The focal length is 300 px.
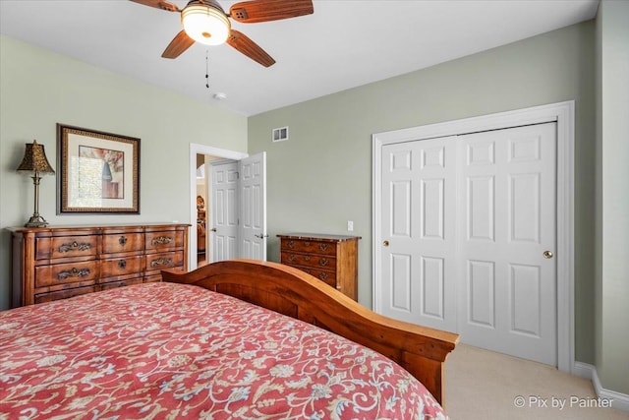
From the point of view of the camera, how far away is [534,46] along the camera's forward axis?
2.48 meters

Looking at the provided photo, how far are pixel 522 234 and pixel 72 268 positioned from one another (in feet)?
12.3

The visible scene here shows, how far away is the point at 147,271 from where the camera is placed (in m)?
2.85

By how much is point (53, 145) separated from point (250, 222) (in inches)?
83.8

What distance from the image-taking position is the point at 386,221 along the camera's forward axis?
3.26 meters

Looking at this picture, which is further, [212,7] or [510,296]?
[510,296]

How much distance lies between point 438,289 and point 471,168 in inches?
47.7

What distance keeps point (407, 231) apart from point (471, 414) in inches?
65.0

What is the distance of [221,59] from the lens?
2.80 m

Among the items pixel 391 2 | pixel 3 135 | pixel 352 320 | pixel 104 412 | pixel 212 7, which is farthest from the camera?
pixel 3 135

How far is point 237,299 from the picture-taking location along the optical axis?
1598 millimetres

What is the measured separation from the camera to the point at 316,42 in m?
2.53

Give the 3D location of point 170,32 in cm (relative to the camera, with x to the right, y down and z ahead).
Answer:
(-116, -142, 240)

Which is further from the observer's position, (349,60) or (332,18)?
(349,60)

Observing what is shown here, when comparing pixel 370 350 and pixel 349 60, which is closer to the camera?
pixel 370 350

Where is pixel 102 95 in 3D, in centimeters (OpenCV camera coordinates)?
(-214, -115, 301)

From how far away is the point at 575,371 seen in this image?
230cm

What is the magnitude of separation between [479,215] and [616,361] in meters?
1.32

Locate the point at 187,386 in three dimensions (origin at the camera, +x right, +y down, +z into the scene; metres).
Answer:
(-0.34, 0.46, 0.79)

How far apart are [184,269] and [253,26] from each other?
92.5 inches

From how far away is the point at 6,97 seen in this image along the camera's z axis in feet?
8.03

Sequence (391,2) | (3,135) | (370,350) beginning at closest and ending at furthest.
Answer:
(370,350)
(391,2)
(3,135)

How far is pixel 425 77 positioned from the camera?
3006 mm
